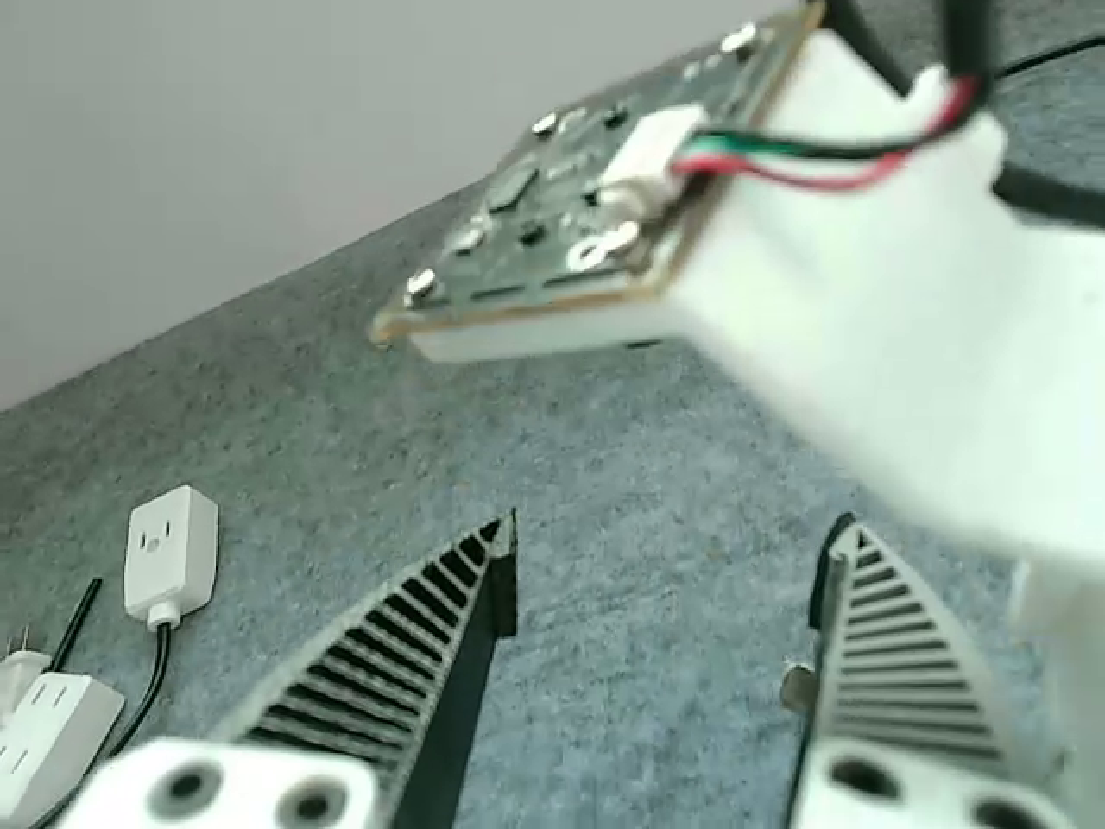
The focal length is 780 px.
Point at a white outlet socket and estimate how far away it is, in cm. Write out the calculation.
Location: (170, 543)
Opposite edges: (125, 554), (216, 561)
Span in pixels = √((216 − 125)² + (561 − 554)²) = 91 px
True span ≈ 3.7 cm
Distance = focal length × true span / span in pixels = 780 × 3.7 / 91 = 31.7 cm
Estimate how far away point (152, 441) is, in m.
0.378
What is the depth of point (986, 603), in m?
0.190
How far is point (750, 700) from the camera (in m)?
0.193
